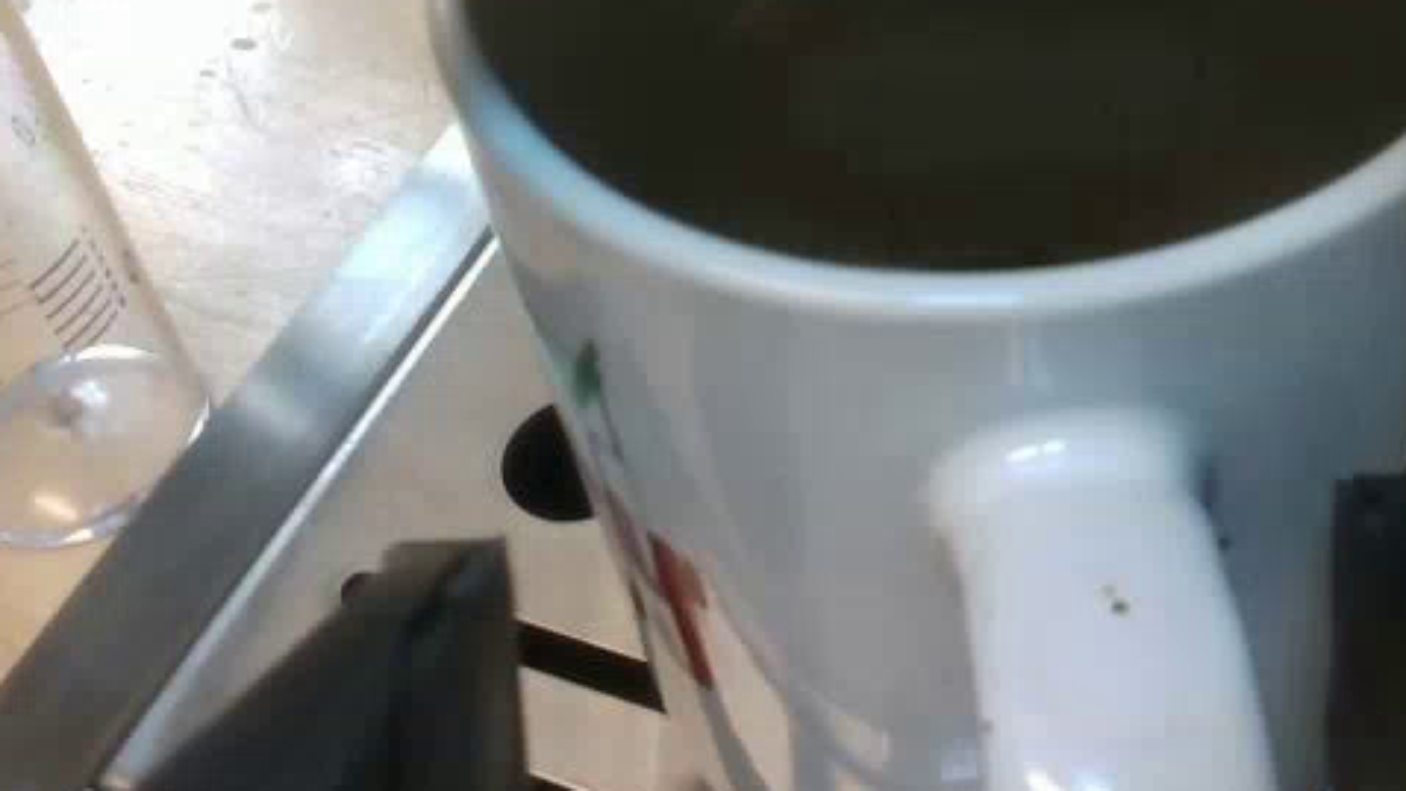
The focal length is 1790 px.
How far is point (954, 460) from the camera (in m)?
0.11
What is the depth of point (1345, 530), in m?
0.11
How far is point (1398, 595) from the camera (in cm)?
10.5
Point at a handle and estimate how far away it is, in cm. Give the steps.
Pixel: (1089, 639)
Endpoints: (971, 685), (1245, 649)
Size in the image = sqrt((1245 - 971)**2 + (685 - 649)**2) = 276 px
Real size ~ 1.6 cm
Depth = focal length * real size / size in the image = 1790 * 1.6 / 276 = 10.4 cm
